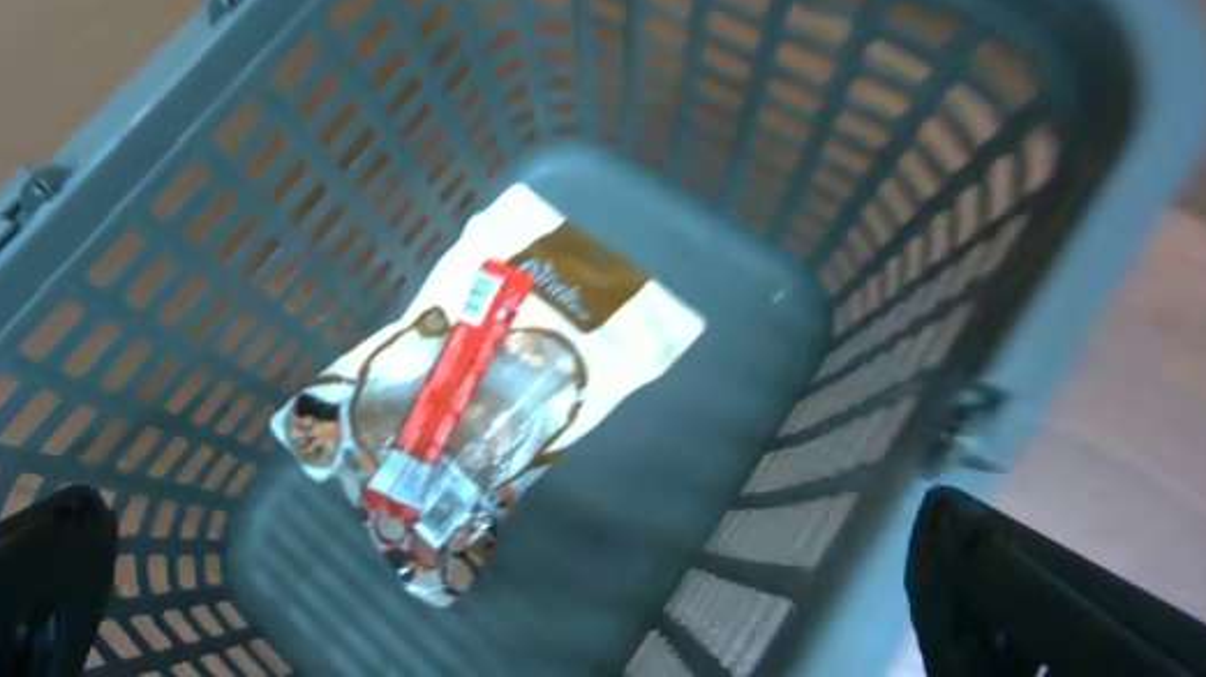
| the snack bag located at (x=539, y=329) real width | 128 mm |
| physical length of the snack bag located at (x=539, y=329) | 216 mm |
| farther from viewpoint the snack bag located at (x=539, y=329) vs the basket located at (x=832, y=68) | the snack bag |
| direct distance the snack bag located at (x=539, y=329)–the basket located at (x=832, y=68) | 213 mm |
